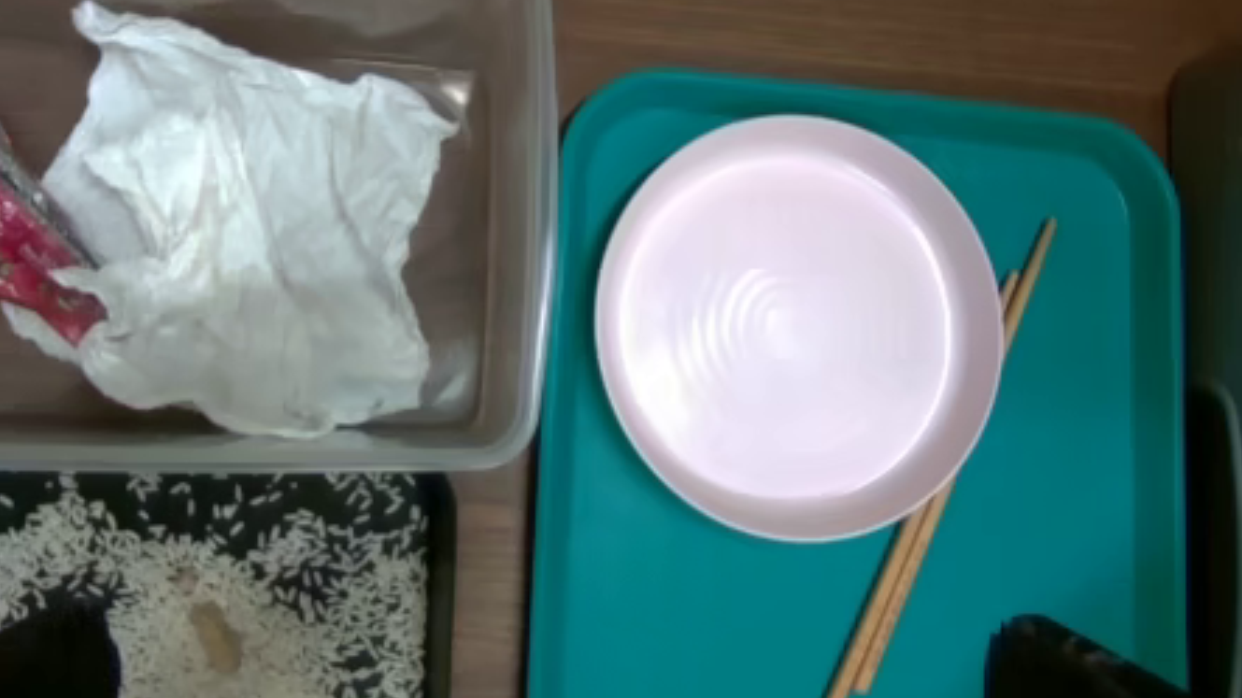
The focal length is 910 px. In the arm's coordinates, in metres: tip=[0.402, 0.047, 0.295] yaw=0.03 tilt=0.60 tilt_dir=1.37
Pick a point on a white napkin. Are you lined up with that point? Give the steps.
White napkin: pixel (236, 180)
Going straight down, the gripper lands at: (447, 490)
Gap right in the picture ≈ -0.089 m
Gap up in the picture ≈ 0.126 m
Picture right, in the arm's axes = (cos(yaw), sin(yaw)) = (cos(0.03), sin(0.03)) = (1.000, 0.030)
Picture up, in the arm's axes = (-sin(yaw), cos(yaw)) = (-0.030, 1.000)
Move = gap right × picture right + gap up × picture up = -0.089 × (1.000, 0.030) + 0.126 × (-0.030, 1.000) = (-0.093, 0.123) m
Goal = tip + move = (0.402, 0.047) + (-0.093, 0.123) = (0.309, 0.170) m
Length of the move = √((-0.093)² + 0.123²) = 0.154 m
Lined up (within 0.02 m)? 0.154 ≥ 0.02, so no
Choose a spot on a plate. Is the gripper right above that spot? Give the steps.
Plate: pixel (797, 309)
Going straight down, the gripper lands at: (447, 490)
Gap right in the picture ≈ 0.158 m
Gap up in the picture ≈ 0.082 m
Picture right, in the arm's axes = (cos(yaw), sin(yaw)) = (cos(0.03), sin(0.03)) = (1.000, 0.030)
Picture up, in the arm's axes = (-sin(yaw), cos(yaw)) = (-0.030, 1.000)
Move = gap right × picture right + gap up × picture up = 0.158 × (1.000, 0.030) + 0.082 × (-0.030, 1.000) = (0.156, 0.087) m
Goal = tip + move = (0.402, 0.047) + (0.156, 0.087) = (0.558, 0.134) m
Length of the move = √(0.156² + 0.087²) = 0.179 m
Lined up (within 0.02 m)? 0.179 ≥ 0.02, so no
